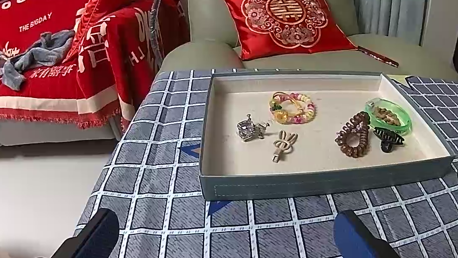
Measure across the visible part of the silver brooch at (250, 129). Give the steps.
Actual size ≈ 3.4 cm
Endpoints: (237, 123), (263, 136)
Apparent size = sqrt((263 - 237)^2 + (136 - 123)^2) = 29 px
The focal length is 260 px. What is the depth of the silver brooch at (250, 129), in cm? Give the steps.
Depth = focal length * actual size / apparent size = 260 * 3.4 / 29 = 30.5 cm
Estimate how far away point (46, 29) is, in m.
1.187
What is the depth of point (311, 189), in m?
0.229
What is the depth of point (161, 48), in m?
1.128
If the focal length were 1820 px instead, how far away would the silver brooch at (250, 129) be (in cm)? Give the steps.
Depth = focal length * actual size / apparent size = 1820 * 3.4 / 29 = 213.4 cm
